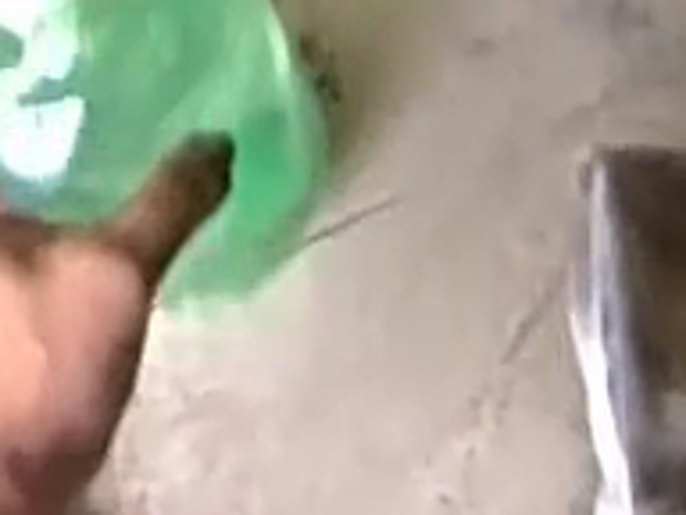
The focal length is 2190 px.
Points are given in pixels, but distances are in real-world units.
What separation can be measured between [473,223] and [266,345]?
0.243 feet

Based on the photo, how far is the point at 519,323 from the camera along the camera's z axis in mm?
678

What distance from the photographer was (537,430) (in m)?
0.669

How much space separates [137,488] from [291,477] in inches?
1.82

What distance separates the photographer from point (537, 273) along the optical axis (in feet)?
2.231

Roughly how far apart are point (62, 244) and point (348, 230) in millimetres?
145

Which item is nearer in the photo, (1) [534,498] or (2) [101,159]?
(2) [101,159]

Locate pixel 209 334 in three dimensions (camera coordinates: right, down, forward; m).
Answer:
(-0.040, 0.024, 0.681)

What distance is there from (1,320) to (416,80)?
0.194 metres

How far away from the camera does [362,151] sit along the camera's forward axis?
0.695m

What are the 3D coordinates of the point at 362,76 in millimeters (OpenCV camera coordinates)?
(6, -57, 701)

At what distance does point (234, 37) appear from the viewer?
1.887 ft

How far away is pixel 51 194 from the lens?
0.553 metres

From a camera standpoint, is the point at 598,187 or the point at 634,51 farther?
the point at 634,51

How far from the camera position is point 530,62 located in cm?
69.6

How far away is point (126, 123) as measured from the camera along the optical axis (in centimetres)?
55.7

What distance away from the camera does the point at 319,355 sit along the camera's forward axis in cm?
68.1

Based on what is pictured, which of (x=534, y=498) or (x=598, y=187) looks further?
(x=534, y=498)

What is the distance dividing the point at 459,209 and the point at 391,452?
0.078 meters

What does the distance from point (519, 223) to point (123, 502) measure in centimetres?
14.8

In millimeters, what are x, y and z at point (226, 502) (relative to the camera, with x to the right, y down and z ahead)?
(-35, 74, 673)
